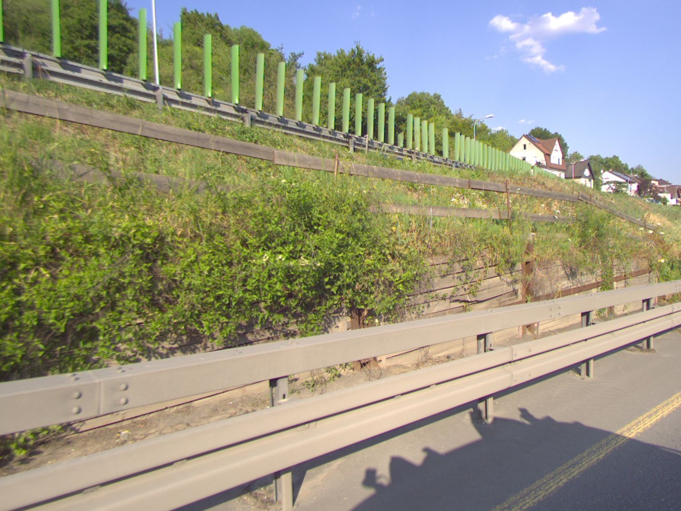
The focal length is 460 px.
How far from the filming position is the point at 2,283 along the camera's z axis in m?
3.18

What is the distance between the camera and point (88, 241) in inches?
143

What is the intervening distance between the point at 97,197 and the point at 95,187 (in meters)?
0.78

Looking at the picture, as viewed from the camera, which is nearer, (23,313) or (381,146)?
(23,313)

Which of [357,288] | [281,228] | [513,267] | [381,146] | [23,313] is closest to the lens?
[23,313]

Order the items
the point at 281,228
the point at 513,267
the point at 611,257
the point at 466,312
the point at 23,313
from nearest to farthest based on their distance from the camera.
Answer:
the point at 23,313 < the point at 281,228 < the point at 466,312 < the point at 513,267 < the point at 611,257

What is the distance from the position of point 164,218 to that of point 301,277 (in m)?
1.24

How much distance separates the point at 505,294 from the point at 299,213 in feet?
13.4

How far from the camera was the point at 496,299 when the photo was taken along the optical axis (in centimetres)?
703

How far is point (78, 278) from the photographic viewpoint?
3.41m

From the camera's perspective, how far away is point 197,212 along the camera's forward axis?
13.0 ft

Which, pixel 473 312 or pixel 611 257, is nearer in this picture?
pixel 473 312

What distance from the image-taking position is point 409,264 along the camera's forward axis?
5.52m

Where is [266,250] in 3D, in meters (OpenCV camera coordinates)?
(-0.68, -0.05, 4.38)

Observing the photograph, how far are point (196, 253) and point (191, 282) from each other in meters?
0.23

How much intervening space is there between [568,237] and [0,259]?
29.4ft

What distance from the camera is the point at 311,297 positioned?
4.44 metres

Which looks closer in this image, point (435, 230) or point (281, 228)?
point (281, 228)

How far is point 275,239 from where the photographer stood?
4.27m

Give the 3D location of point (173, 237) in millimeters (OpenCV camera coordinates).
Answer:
(-1349, -143, 3864)

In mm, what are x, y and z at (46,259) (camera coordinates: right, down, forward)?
(-2060, 23, 3419)

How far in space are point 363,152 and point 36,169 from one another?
11002mm

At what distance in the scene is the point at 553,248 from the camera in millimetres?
7675
